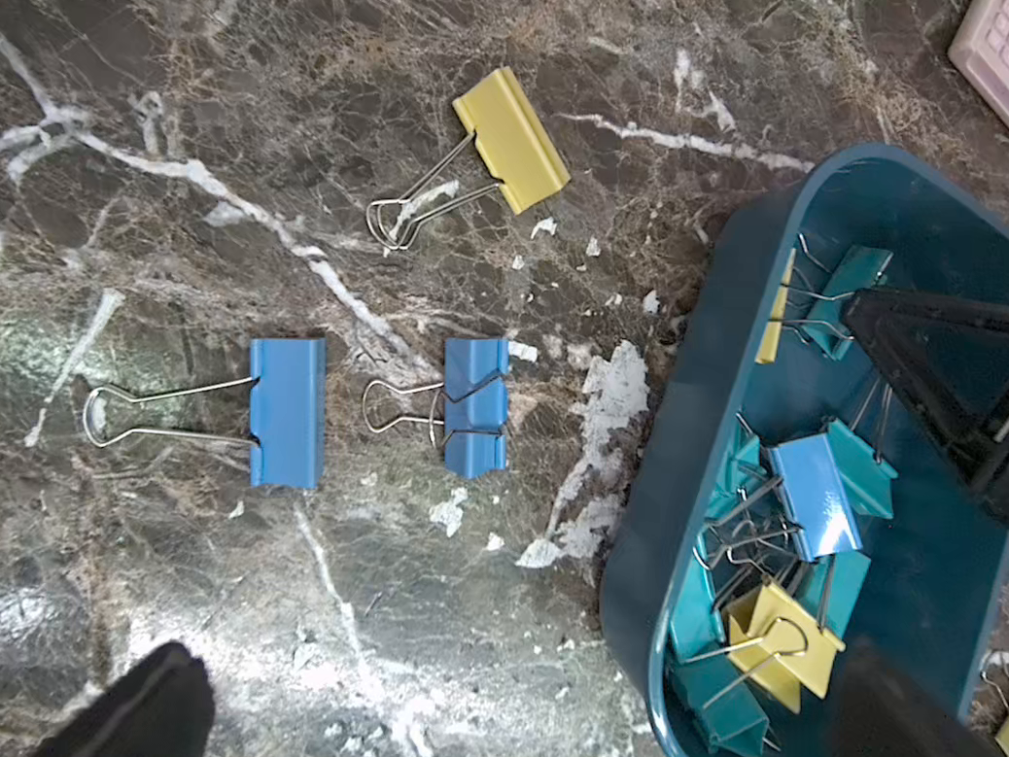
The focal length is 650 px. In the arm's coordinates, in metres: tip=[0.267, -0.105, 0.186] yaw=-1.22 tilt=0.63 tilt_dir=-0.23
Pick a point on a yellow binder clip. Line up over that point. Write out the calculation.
Yellow binder clip: pixel (494, 110)
Where the gripper would land: (352, 466)
Error right in the picture ≈ 0.050 m
Error up in the picture ≈ 0.132 m
Picture right, in the arm's axes = (cos(yaw), sin(yaw)) = (cos(-1.22), sin(-1.22)) = (0.344, -0.939)
Picture up, in the arm's axes = (-sin(yaw), cos(yaw)) = (0.939, 0.344)
Move = error right × picture right + error up × picture up = 0.050 × (0.344, -0.939) + 0.132 × (0.939, 0.344) = (0.141, -0.002) m
Target = tip + move = (0.267, -0.105) + (0.141, -0.002) = (0.408, -0.107) m
Distance to move = √(0.141² + (-0.002)²) = 0.141 m
Lined up already (within 0.02 m)? 0.141 ≥ 0.02, so no
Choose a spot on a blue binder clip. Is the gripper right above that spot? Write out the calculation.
Blue binder clip: pixel (469, 410)
Where the gripper would land: (352, 466)
Error right in the picture ≈ 0.040 m
Error up in the picture ≈ 0.021 m
Picture right, in the arm's axes = (cos(yaw), sin(yaw)) = (cos(-1.22), sin(-1.22)) = (0.344, -0.939)
Picture up, in the arm's axes = (-sin(yaw), cos(yaw)) = (0.939, 0.344)
Move = error right × picture right + error up × picture up = 0.040 × (0.344, -0.939) + 0.021 × (0.939, 0.344) = (0.033, -0.030) m
Target = tip + move = (0.267, -0.105) + (0.033, -0.030) = (0.300, -0.135) m
Distance to move = √(0.033² + (-0.030)²) = 0.045 m
Lined up (within 0.02 m)? 0.045 ≥ 0.02, so no
